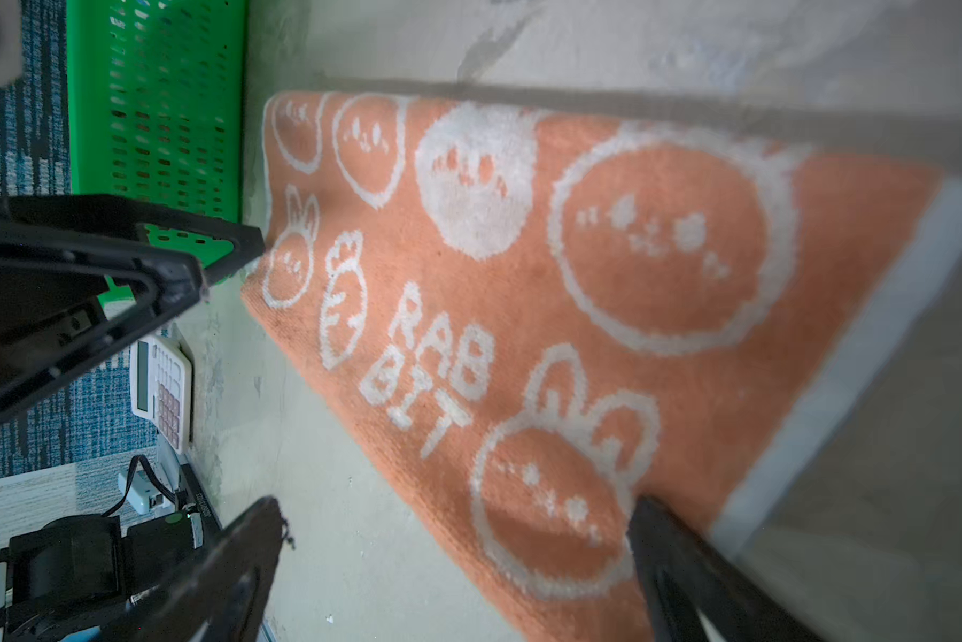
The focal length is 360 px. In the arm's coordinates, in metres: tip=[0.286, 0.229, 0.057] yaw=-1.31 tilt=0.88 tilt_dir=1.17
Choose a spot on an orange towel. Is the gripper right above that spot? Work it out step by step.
Orange towel: pixel (571, 308)
Going straight down, the gripper lands at: (516, 486)
Offset right in the image ~ 0.019 m
Offset up in the image ~ 0.053 m
Image right, in the arm's axes = (cos(yaw), sin(yaw)) = (cos(-1.31), sin(-1.31)) = (0.258, -0.966)
Image up, in the arm's axes = (-sin(yaw), cos(yaw)) = (0.966, 0.258)
Move = offset right * image right + offset up * image up = 0.019 * (0.258, -0.966) + 0.053 * (0.966, 0.258) = (0.056, -0.005) m
Target = tip + move = (0.286, 0.229) + (0.056, -0.005) = (0.342, 0.224) m
Length of the move = sqrt(0.056**2 + (-0.005)**2) = 0.056 m
Lined up (within 0.02 m)? 0.056 >= 0.02, so no
